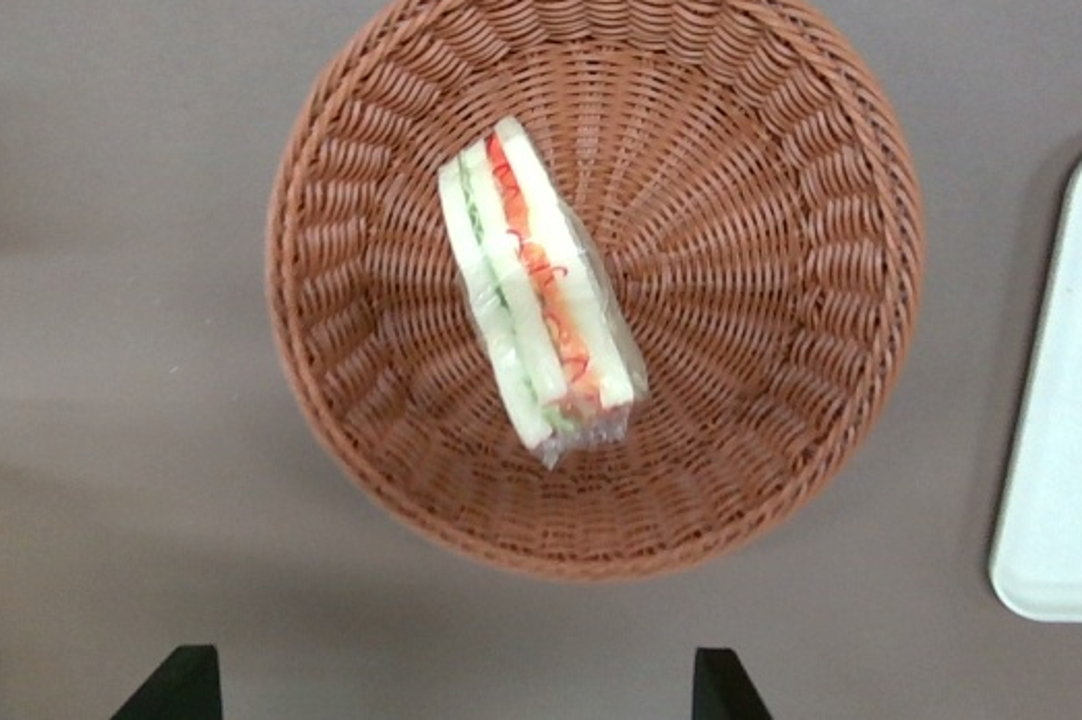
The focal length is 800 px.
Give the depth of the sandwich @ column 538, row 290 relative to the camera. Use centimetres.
Close to 31.4cm.

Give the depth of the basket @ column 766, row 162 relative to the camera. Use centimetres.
Close to 37.6cm.

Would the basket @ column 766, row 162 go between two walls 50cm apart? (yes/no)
Yes.

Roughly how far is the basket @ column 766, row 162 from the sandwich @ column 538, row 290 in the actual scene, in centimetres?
Best guess: 14.3cm.

